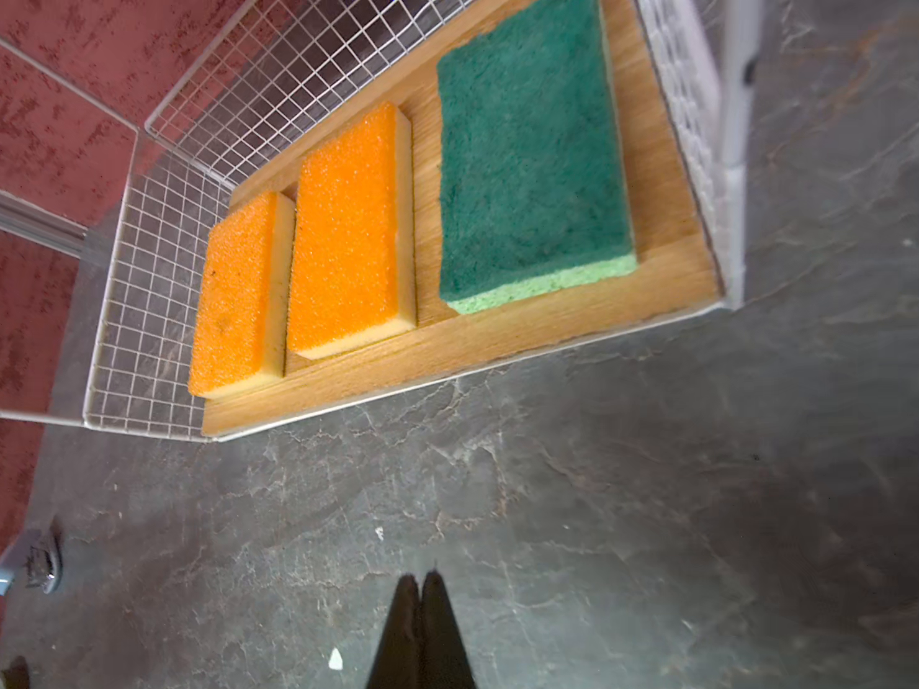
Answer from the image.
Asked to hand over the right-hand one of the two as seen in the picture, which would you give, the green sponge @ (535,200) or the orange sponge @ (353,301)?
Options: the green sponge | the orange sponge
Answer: the green sponge
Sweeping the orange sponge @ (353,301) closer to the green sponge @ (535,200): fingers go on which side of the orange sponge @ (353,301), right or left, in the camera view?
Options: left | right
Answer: left
